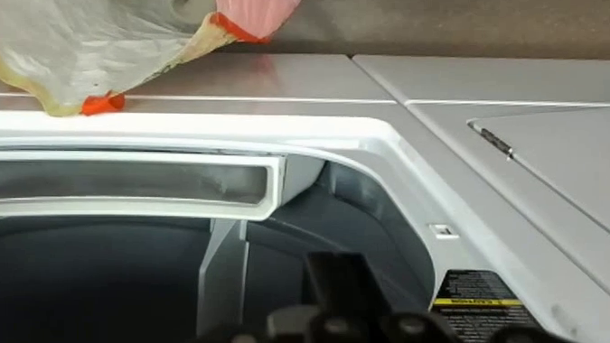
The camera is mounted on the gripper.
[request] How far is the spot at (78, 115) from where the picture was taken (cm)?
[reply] 71.0 centimeters
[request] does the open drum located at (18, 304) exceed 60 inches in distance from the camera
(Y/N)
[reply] N
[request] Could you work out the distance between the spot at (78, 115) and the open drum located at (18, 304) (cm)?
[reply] 27.6 centimeters
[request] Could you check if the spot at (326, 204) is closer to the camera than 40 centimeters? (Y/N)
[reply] N
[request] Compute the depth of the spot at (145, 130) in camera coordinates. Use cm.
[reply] 72.5 centimeters
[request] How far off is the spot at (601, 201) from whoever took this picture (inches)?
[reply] 22.8 inches
